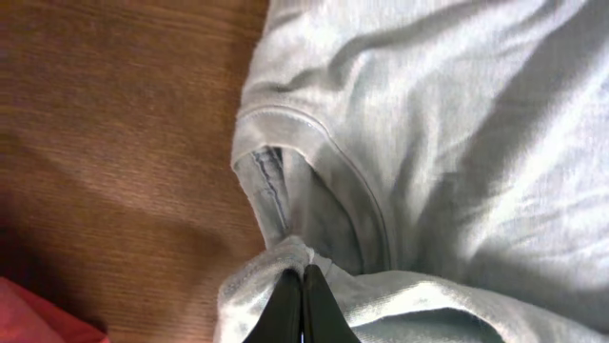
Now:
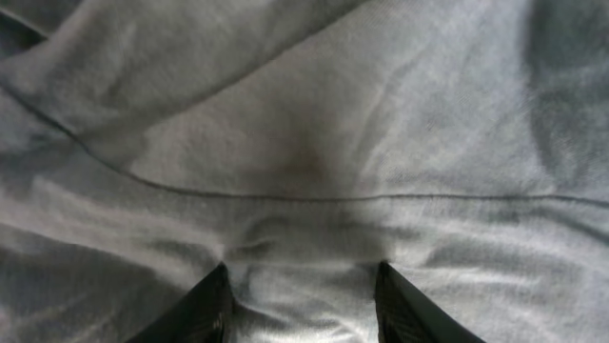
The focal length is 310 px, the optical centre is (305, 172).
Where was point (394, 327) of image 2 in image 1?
on the gripper
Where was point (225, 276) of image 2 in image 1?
on the gripper
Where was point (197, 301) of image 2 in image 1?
on the gripper
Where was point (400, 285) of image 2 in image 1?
on the gripper
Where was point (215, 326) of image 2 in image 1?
on the gripper
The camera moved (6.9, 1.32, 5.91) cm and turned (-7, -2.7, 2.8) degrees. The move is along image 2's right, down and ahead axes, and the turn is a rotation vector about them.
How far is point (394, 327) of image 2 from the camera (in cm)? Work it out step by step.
Same point in image 1: it moves with the camera, so can't triangulate
Estimated depth ≈ 7.7 cm
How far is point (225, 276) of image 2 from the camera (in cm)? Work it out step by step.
Same point in image 1: it moves with the camera, so can't triangulate
Estimated depth ≈ 9.0 cm
